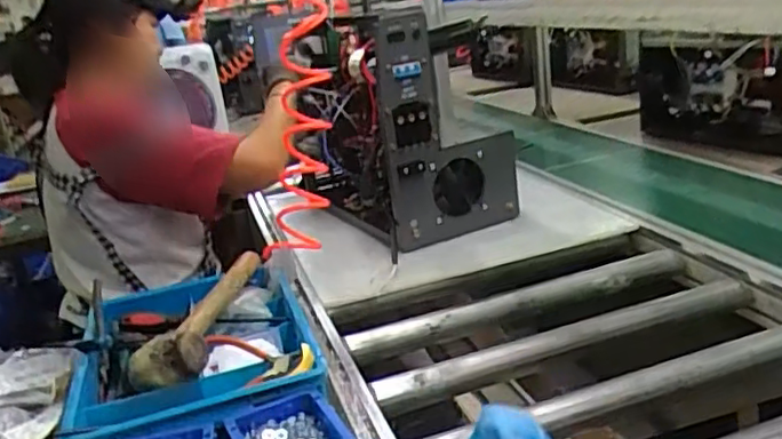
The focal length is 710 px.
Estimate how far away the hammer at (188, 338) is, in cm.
93.9
